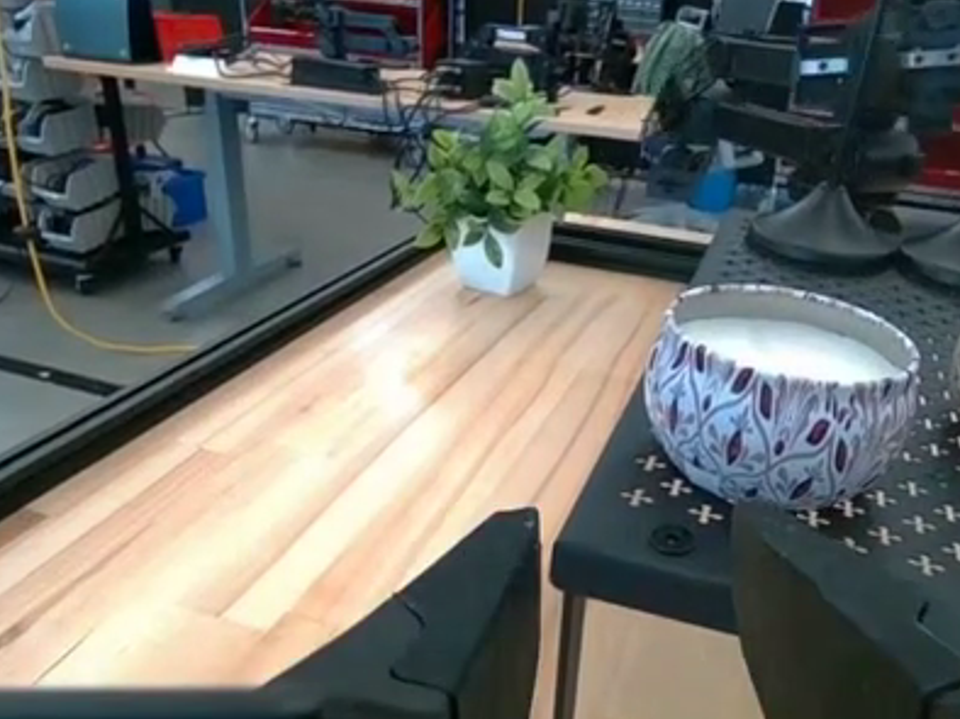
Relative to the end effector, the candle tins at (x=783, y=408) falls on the right.
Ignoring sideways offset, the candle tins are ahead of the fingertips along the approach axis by 5.7 cm.
